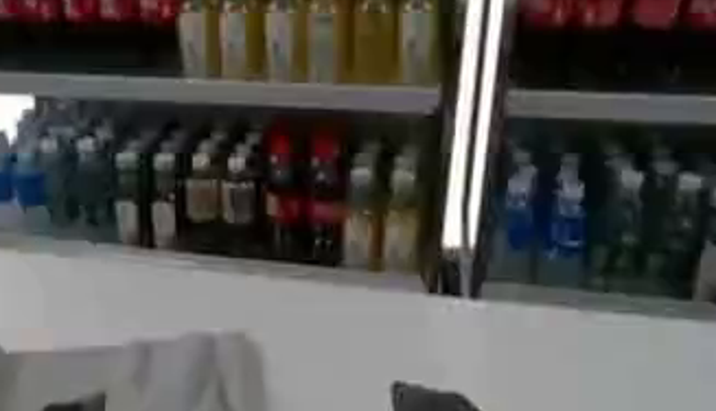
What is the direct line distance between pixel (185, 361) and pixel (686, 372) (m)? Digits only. 0.275
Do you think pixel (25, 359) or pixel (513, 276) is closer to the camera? pixel (25, 359)
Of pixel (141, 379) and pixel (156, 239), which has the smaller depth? pixel (141, 379)
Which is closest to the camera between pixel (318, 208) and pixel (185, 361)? pixel (185, 361)
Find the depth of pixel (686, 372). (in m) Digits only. 0.421
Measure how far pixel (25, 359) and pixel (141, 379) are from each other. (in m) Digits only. 0.072
